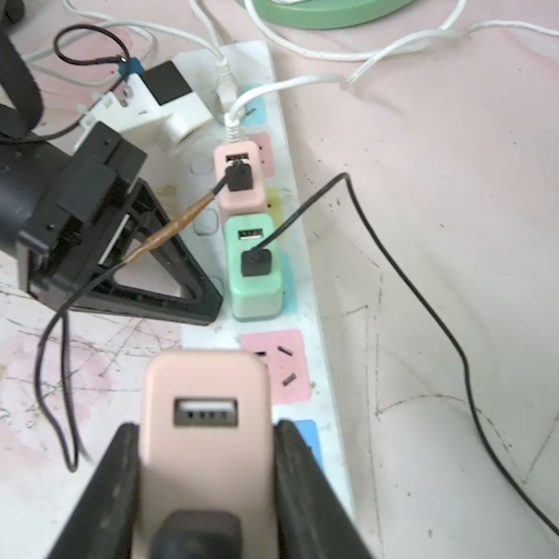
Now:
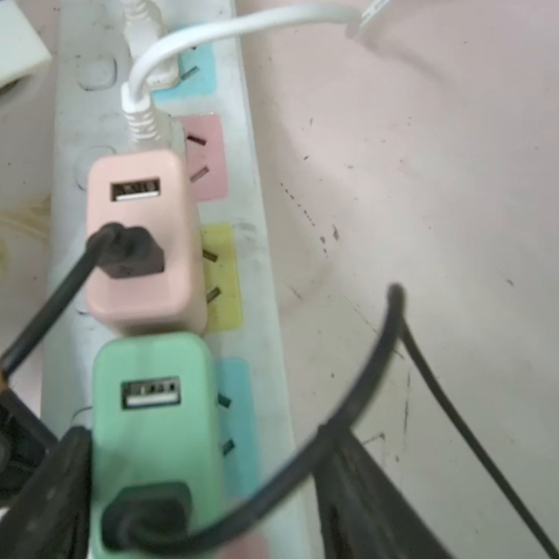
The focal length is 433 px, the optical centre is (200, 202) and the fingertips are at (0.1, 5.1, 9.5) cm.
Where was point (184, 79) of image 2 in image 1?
[247, 115]
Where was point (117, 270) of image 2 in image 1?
[233, 186]
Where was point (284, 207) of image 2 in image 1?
[306, 186]
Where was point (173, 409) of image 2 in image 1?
[259, 239]
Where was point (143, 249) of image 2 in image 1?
[247, 173]
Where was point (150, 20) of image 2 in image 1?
[232, 84]
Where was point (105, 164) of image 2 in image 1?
[222, 148]
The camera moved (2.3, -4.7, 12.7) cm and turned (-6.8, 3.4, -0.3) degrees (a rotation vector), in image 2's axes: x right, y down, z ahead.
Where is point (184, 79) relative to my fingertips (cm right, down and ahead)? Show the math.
Match in image 1: (247, 115)
Lens distortion: small
Without the rotation = (247, 115) rotated by (6.8, -3.4, 0.3) degrees = (223, 61)
Shift in x = 223 - 184 = 39 px
Pixels from centre = 223 - 200 = 23 px
Depth = (focal length * move right - pixels from centre * move ahead) / shift = (433 * 2.3 - 23 * 12.7) / 39 = (995.9 - 292.1) / 39 = 703.8 / 39 = 18.0 cm
Right of the camera ≈ -0.7 cm
Down from the camera ≈ -4.8 cm
From the fingertips = (right, down, depth) - fingertips = (-0.7, -4.8, 18.0) - (0.1, 5.1, 9.5) = (-0.8, -9.9, 8.5) cm
Between the fingers? no
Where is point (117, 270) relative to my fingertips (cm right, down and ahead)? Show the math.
Match in image 1: (233, 186)
Lens distortion: small
Without the rotation = (233, 186) rotated by (6.8, -3.4, 0.3) degrees = (208, 134)
Shift in y = 134 - 270 = -136 px
Pixels from centre = 134 - 202 = -68 px
Depth = (focal length * move down - pixels from centre * move ahead) / shift = (433 * (-4.7) - (-68) * 12.7) / (-136) = (-2035.1 - (-863.6)) / (-136) = -1171.5 / (-136) = 8.6 cm
Right of the camera = (x - centre x) * depth / focal length = (117 - 200) * 8.6 / 433 = -1.6 cm
Down from the camera = (y - centre y) * depth / focal length = (270 - 202) * 8.6 / 433 = 1.4 cm
From the fingertips = (right, down, depth) - fingertips = (-1.6, 1.4, 8.6) - (0.1, 5.1, 9.5) = (-1.7, -3.7, -0.9) cm
Between the fingers? no
